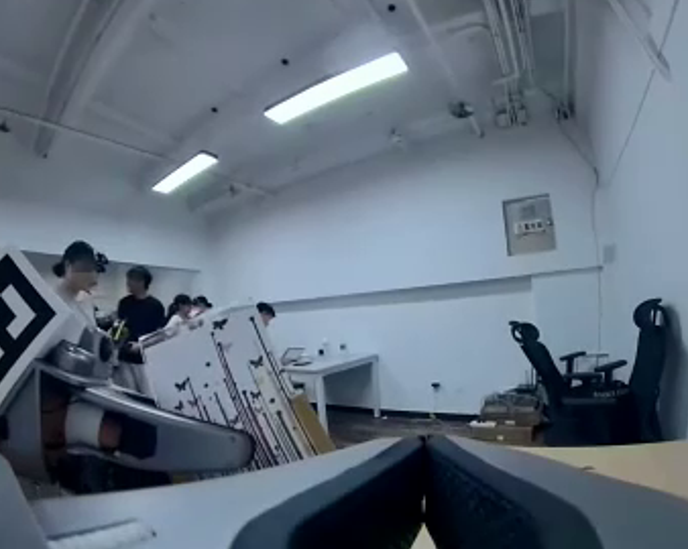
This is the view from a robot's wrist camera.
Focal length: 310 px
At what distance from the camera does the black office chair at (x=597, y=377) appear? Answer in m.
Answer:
1.347 m
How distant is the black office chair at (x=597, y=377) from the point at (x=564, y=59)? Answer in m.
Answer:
2.280 m
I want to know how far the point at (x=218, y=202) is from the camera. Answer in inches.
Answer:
183.9 in
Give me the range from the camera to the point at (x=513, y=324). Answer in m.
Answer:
1.901 m
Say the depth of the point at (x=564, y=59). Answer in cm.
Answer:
163.6 cm
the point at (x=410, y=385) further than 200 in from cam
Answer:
no
